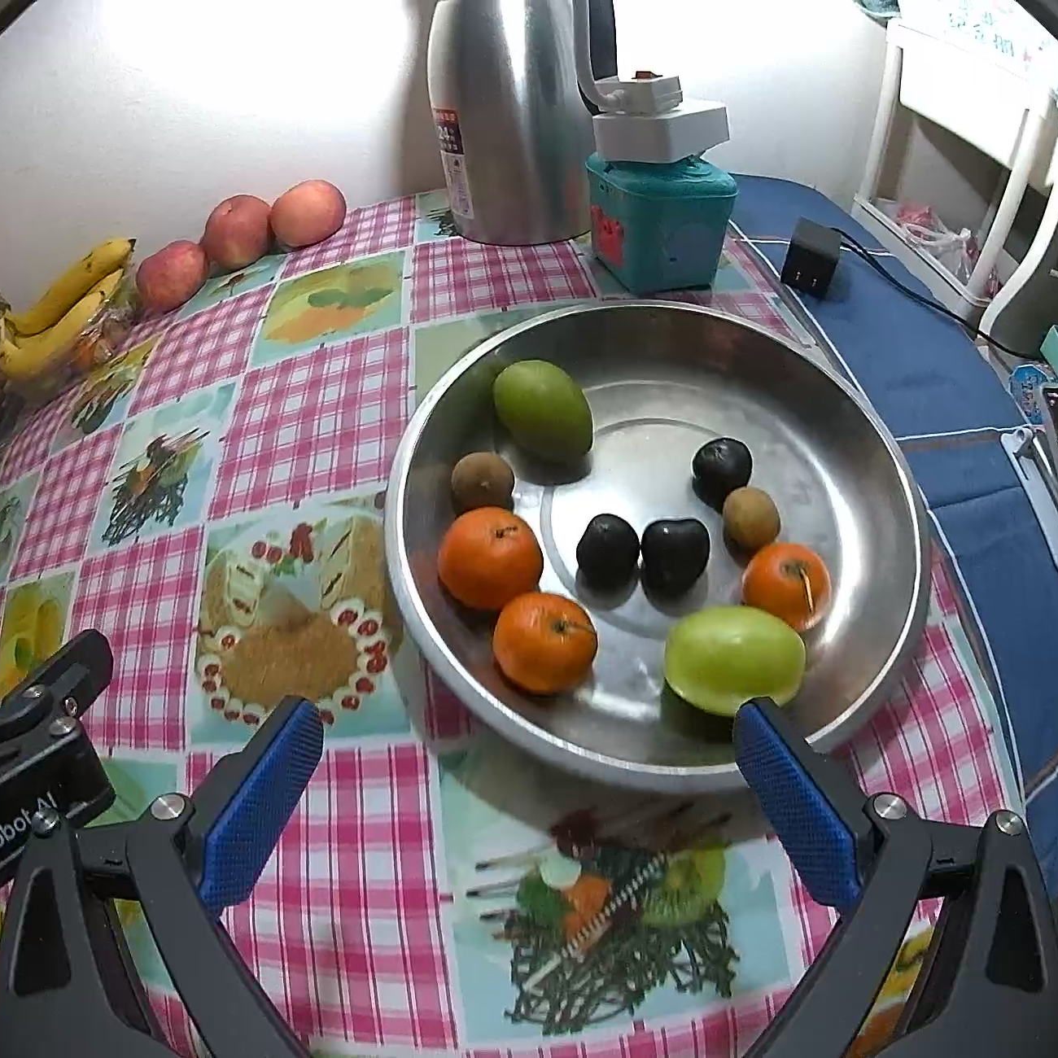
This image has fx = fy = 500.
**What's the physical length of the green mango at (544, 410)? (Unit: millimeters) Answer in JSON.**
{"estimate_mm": 58}

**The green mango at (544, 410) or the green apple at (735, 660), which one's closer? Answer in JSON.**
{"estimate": "green apple"}

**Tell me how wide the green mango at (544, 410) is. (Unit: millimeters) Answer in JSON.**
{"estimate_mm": 41}

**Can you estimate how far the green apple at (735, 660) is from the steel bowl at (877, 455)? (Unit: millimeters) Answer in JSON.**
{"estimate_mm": 135}

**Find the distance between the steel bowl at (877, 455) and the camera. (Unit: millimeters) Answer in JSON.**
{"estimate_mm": 191}

